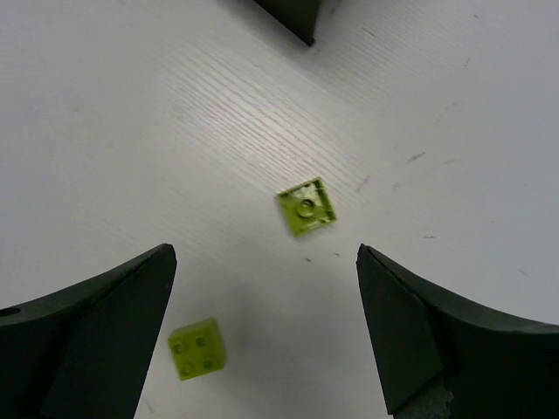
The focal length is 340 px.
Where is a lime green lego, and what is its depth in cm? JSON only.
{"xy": [196, 345], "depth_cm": 23.5}
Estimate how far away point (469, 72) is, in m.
0.250
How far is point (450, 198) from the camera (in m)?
0.253
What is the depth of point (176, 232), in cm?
25.1
